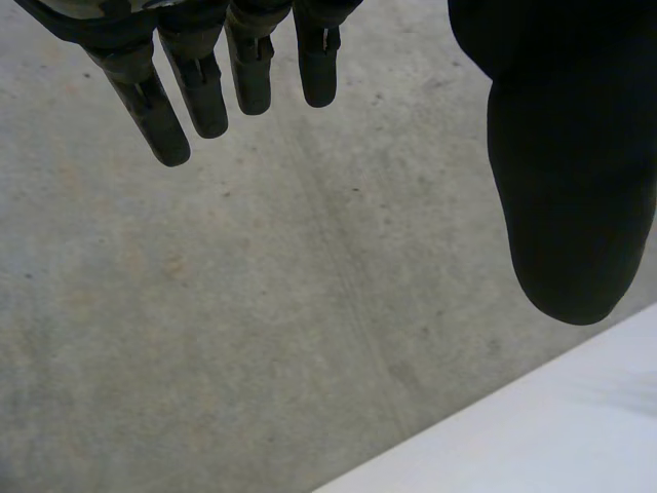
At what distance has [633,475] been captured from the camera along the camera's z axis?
1.321 ft

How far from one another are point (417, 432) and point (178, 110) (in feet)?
2.19

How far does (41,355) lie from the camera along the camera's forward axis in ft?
1.89

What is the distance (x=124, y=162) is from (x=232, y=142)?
0.563 feet

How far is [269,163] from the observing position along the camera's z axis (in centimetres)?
68.3

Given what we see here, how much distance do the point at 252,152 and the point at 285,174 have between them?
0.07 m

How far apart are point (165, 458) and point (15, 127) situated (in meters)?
0.55

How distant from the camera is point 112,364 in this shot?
59.4 centimetres

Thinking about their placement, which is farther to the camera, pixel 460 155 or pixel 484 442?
pixel 460 155

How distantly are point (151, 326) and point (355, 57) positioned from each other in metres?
0.59

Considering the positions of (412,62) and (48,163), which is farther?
(412,62)

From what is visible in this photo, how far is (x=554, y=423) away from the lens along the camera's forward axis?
54.3cm

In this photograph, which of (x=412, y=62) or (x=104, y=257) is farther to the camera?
(x=412, y=62)

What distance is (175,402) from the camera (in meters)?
0.60

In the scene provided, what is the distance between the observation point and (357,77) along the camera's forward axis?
0.74 meters

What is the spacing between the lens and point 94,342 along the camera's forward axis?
59.2cm

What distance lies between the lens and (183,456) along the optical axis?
0.60 metres

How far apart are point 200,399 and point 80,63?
56.4 centimetres

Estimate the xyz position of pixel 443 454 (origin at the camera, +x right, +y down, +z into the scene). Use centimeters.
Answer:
(16.6, 29.6, 58.0)

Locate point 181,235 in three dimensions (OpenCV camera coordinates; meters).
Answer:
(-0.235, -0.023, 0.637)

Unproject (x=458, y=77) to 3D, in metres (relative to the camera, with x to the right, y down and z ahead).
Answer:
(0.252, -0.338, 0.785)
